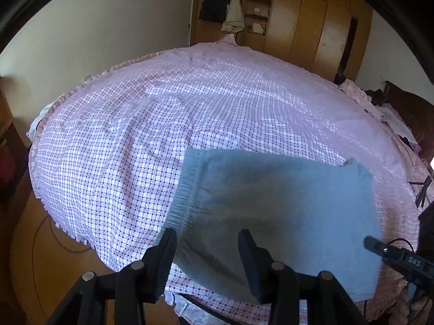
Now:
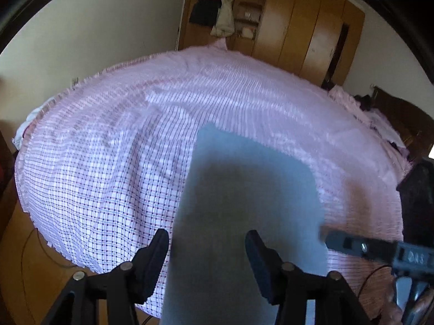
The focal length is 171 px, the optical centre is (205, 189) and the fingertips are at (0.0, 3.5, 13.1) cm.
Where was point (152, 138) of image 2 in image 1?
[146, 124]
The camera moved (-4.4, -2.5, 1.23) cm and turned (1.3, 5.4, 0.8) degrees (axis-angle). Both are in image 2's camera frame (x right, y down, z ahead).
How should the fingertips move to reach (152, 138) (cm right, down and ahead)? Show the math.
In image 1: (146, 124)
Lens distortion: too large to triangulate
Depth: about 22.8 cm
Right of the camera: about -7.6 cm
Down from the camera: about -7.3 cm
Offset = (right, down, depth) - fingertips = (-7.6, -7.3, 22.8) - (0.0, 3.5, 13.1) = (-7.6, -10.8, 9.7) cm
Would the fingertips close on that exact spot? no
